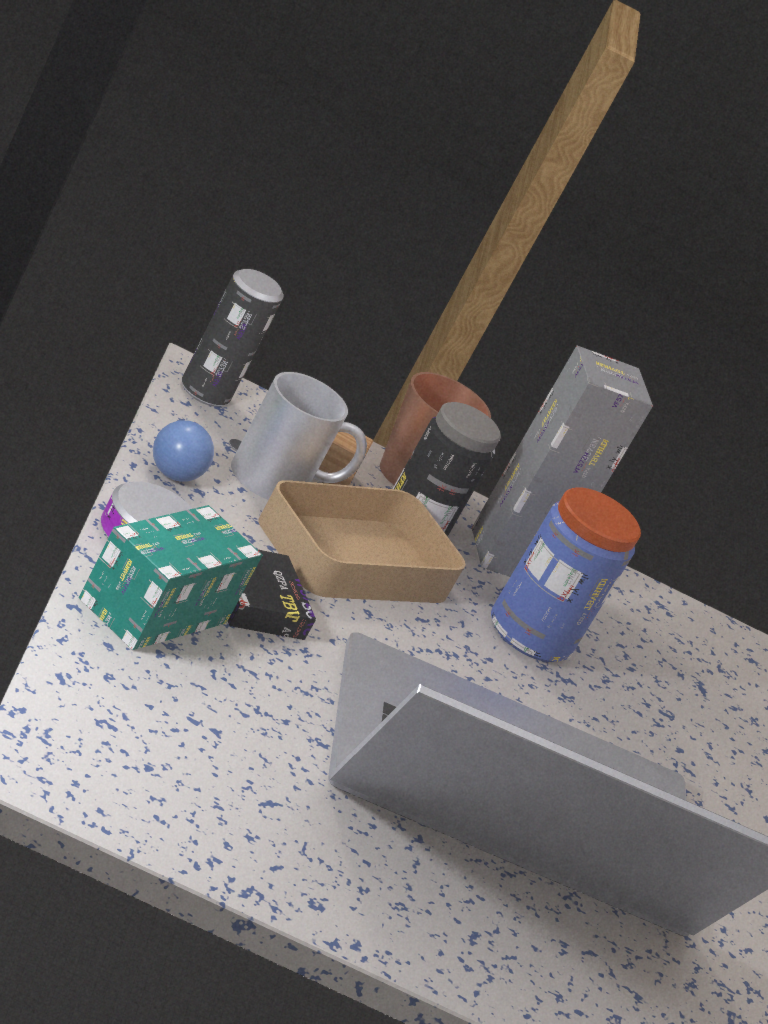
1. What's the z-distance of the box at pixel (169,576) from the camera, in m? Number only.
2.25
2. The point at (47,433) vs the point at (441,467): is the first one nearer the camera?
No.
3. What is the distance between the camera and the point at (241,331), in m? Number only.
2.65
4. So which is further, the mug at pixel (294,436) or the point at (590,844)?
mug at pixel (294,436)
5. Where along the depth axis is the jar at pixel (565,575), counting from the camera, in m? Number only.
2.53
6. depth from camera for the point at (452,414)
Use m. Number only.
2.63
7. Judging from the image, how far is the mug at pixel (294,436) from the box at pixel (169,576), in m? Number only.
0.34
